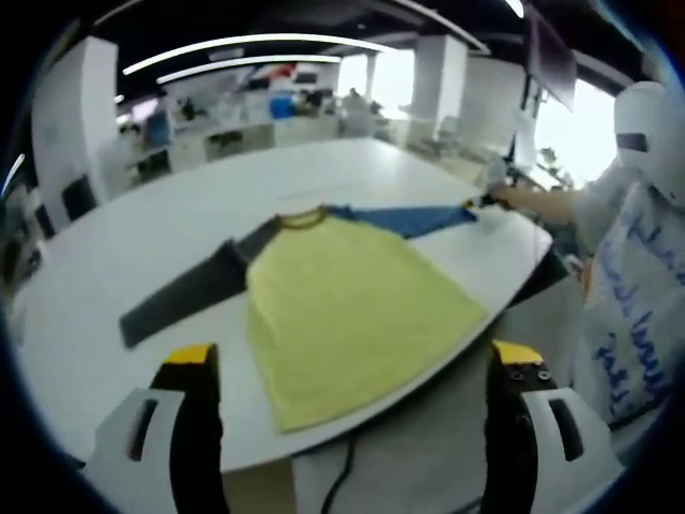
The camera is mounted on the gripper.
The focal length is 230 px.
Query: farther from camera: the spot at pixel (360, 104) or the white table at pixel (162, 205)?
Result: spot at pixel (360, 104)
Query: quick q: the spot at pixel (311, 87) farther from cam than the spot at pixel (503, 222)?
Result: Yes.
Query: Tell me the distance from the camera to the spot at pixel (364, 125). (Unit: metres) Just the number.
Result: 2.26
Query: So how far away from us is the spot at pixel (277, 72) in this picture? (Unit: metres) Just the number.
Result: 4.09
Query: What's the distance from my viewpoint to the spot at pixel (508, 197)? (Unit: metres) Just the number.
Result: 0.50
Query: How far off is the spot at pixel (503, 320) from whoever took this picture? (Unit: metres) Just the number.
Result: 0.34
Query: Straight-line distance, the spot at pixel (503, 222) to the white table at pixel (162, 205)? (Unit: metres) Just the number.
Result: 1.17
